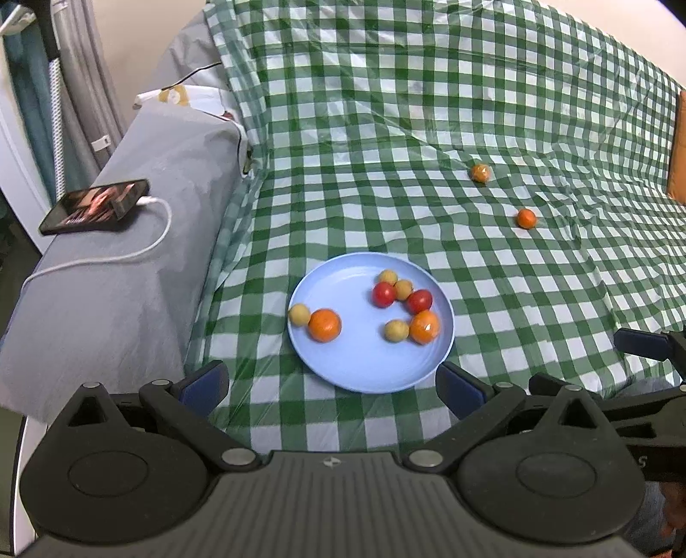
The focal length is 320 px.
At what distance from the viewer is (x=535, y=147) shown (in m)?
0.626

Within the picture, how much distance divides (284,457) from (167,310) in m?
0.292

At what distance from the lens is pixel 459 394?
113 millimetres

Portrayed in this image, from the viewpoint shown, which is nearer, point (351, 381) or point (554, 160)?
point (351, 381)

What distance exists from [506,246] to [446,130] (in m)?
0.321

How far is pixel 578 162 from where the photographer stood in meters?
0.612

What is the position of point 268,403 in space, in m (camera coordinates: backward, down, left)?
(-0.326, 0.126, 0.073)

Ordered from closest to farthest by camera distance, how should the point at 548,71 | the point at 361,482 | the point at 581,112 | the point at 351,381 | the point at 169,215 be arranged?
the point at 361,482 → the point at 169,215 → the point at 351,381 → the point at 548,71 → the point at 581,112

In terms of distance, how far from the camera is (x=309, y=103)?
22.86 inches

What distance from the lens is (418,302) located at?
15.01 inches

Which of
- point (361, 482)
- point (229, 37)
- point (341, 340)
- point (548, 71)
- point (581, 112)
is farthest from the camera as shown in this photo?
point (581, 112)

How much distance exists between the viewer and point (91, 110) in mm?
567

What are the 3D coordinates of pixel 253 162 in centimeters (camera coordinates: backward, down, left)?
(-56.3, -23.6, 15.7)

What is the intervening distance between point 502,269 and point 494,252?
36 mm

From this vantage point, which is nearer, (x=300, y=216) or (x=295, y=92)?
(x=300, y=216)

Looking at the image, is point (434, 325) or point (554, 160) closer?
point (434, 325)

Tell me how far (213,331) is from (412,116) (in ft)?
1.902

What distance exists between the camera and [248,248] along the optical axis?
47.4 cm

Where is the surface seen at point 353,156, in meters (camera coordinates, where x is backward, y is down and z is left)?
(-0.618, -0.269, -0.037)

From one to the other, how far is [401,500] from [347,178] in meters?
0.595

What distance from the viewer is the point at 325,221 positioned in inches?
19.51

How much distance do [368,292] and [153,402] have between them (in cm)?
35.0

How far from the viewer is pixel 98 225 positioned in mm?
265
